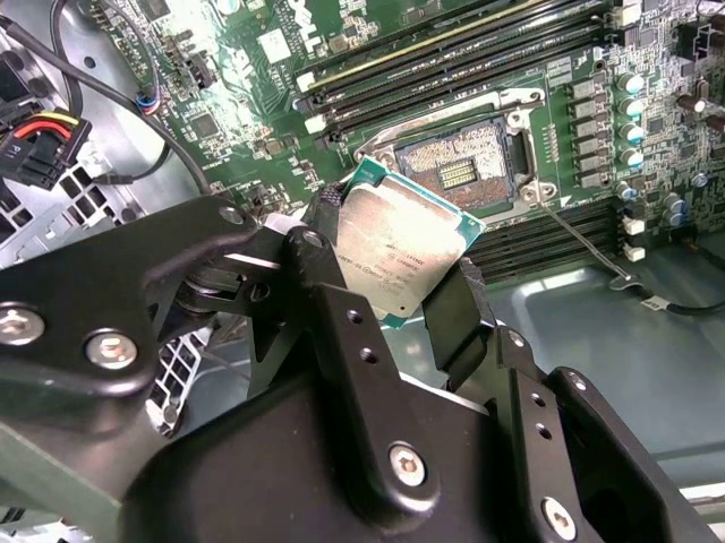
1. what is distance between the point at [325, 136] and the point at [154, 394]
Answer in meters. Digits only.
0.183
2. depth from camera for the point at [57, 35]
Answer in meters. Digits only.
0.210
3. Depth reading at the point at [325, 136] in meters? Digits only.
0.238
4. By what amount is the point at [185, 78] deeper than the point at [519, 499] in meters? Digits only.
0.156
5. Report the depth value at the point at [599, 284]. Answer in meters. Digits only.
0.280
6. Measure the straight-line distance from the point at [519, 499] to the point at [637, 493]. Answer in meters. Digits only.
0.034
7. How far does the point at [185, 78] sit from the point at [599, 284] in meters? Digits only.
0.268
8. Is the point at [154, 394] at less than 0.1 metres from the camera? Return a boolean.
false
